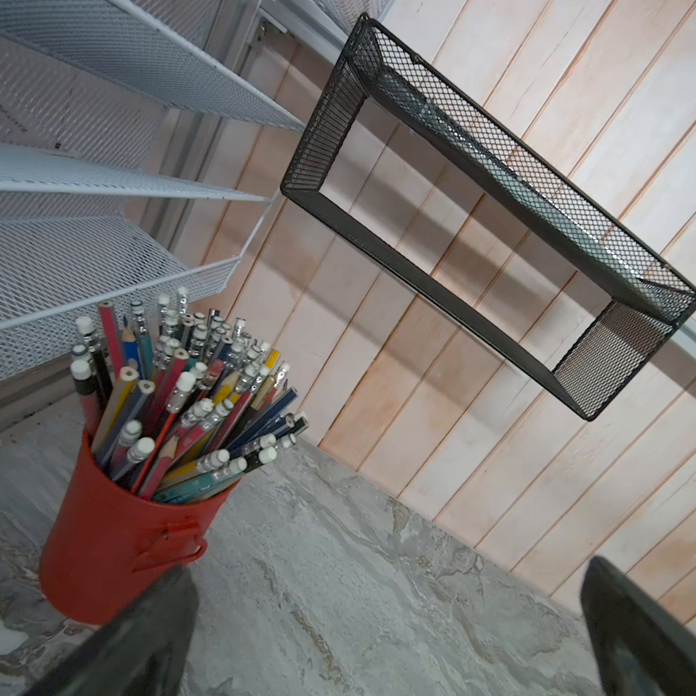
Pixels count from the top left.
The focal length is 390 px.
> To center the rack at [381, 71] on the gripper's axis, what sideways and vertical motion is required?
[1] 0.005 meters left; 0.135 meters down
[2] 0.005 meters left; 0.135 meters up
2
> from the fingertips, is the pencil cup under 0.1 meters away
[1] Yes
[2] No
2
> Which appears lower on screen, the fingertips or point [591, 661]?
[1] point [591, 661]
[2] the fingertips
1
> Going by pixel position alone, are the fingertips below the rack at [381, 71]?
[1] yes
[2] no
1
